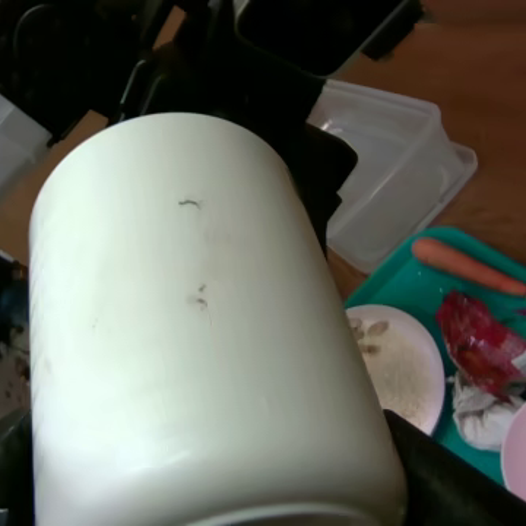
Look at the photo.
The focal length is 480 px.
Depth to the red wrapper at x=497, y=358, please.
About 40.6 cm
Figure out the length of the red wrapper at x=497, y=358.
About 9.7 cm
